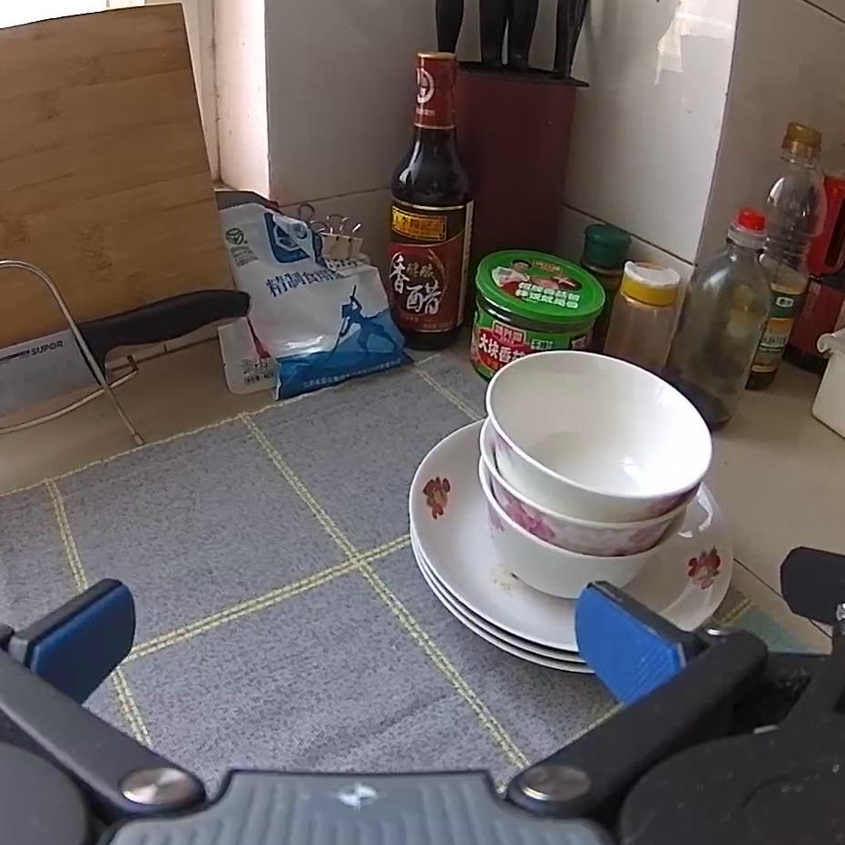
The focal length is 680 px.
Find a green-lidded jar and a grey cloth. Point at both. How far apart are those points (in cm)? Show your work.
Green-lidded jar: pixel (537, 301), depth ~ 47.9 cm
Grey cloth: pixel (296, 638), depth ~ 33.4 cm
Difference in the image plane ~ 25.8 cm
Depth difference = 47.9 - 33.4 = 14.5 cm
Straight-line distance = sqrt(difference in the image plane**2 + depth difference**2) = sqrt(25.8**2 + 14.5**2) = 29.6 cm
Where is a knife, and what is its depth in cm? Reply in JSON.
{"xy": [8, 379], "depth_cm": 40.4}
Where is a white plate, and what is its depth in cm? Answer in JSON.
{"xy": [683, 584], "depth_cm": 32.5}
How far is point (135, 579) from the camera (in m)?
0.36
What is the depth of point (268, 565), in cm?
37.4
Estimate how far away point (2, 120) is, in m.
0.37
